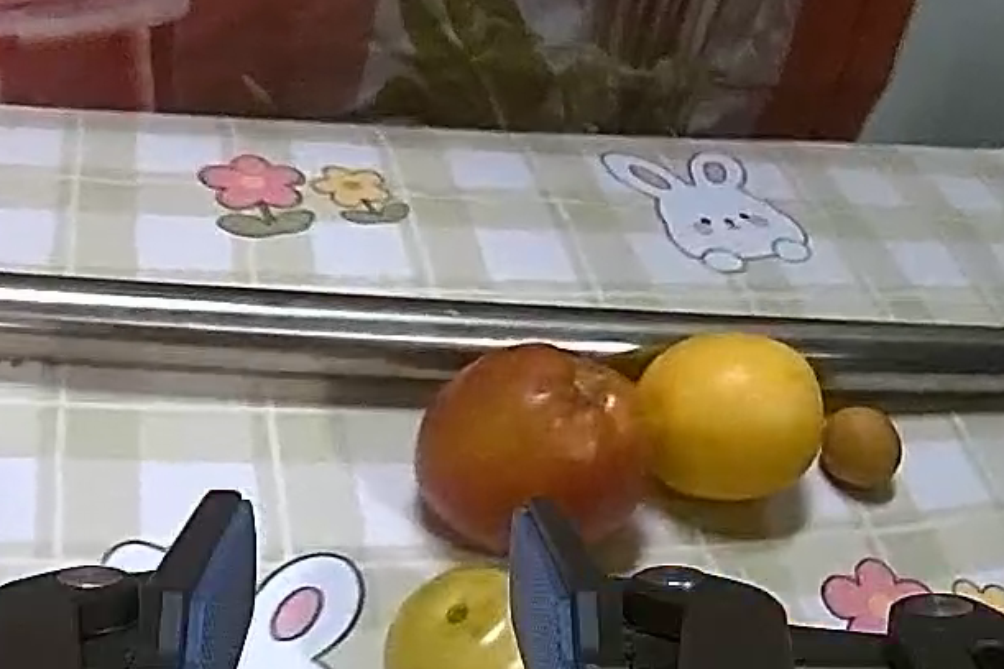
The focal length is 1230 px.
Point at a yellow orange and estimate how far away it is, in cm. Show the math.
Pixel: (728, 416)
Edge pixels: (720, 334), (748, 503)
Apparent span = sqrt((748 - 720)^2 + (503 - 334)^2) = 171 px
Physical span: about 5.4 cm
Distance from the camera = focal length * physical span / apparent span = 1230 * 5.4 / 171 = 38.8 cm
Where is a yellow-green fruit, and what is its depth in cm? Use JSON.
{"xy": [460, 656], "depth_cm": 28.0}
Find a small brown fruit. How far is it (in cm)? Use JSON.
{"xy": [861, 447], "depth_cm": 38.6}
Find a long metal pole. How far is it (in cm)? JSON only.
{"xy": [234, 304], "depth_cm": 38.2}
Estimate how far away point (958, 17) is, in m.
1.063
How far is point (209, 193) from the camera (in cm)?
47.4
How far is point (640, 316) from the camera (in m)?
0.408
